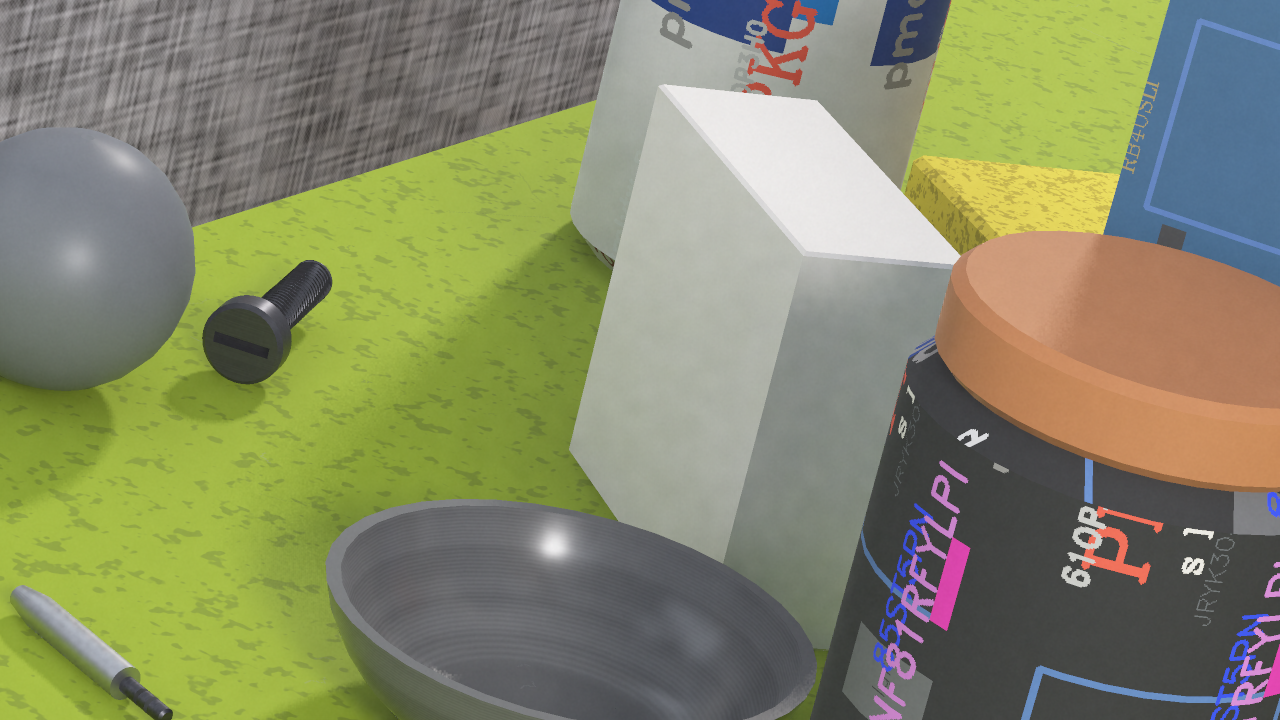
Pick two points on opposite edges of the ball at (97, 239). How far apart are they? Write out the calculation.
True span ≈ 5.4 cm
Endpoints: (97, 131), (97, 385)
Span in pixels = 385 - 131 = 254 px
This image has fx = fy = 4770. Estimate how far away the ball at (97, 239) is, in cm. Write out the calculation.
Distance = focal length × true span / span in pixels = 4770 × 5.4 / 254 = 101.4 cm
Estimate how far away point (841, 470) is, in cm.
98.2
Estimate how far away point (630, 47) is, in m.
1.16
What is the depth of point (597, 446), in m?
1.05
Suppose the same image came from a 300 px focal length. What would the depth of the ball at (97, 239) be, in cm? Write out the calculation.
Distance = focal length × true span / span in pixels = 300 × 5.4 / 254 = 6.4 cm
